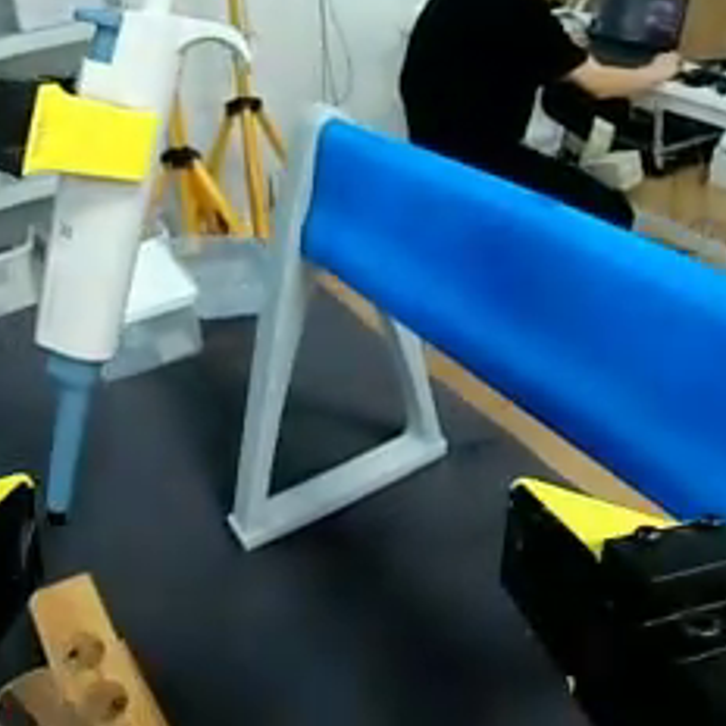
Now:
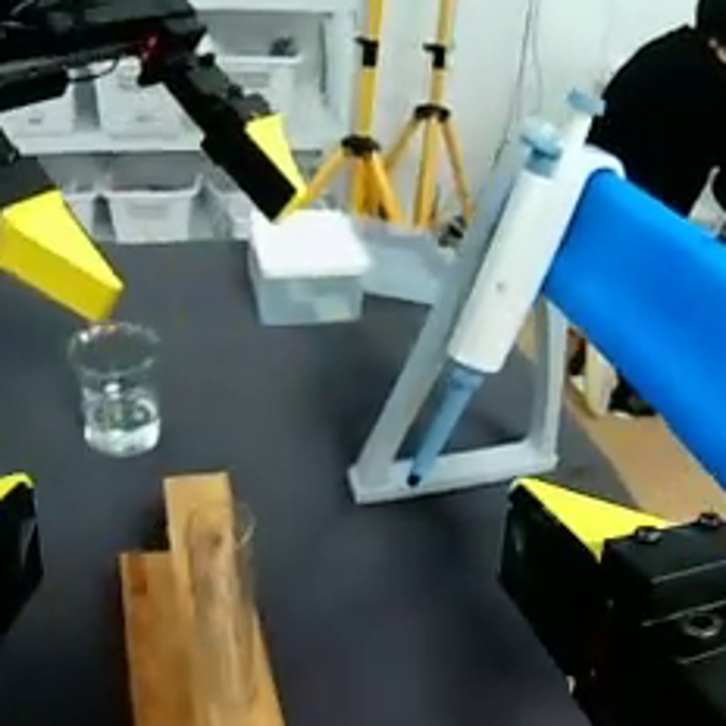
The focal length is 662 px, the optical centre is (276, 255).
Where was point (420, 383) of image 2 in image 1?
[274, 402]
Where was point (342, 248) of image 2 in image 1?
[169, 280]
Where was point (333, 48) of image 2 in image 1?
hidden
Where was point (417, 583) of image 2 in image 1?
[335, 618]
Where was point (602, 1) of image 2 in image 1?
out of view
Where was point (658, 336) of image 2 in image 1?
[506, 323]
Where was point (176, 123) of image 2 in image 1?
out of view
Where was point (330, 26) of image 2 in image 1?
hidden
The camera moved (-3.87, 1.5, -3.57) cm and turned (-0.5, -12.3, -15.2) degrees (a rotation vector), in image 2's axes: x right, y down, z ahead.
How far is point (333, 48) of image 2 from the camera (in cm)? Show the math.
In image 1: hidden, so can't triangulate
Estimated depth ≈ 221.7 cm
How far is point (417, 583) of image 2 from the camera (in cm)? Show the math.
In image 1: (335, 618)
Lens distortion: too large to triangulate
Estimated depth ≈ 37.8 cm
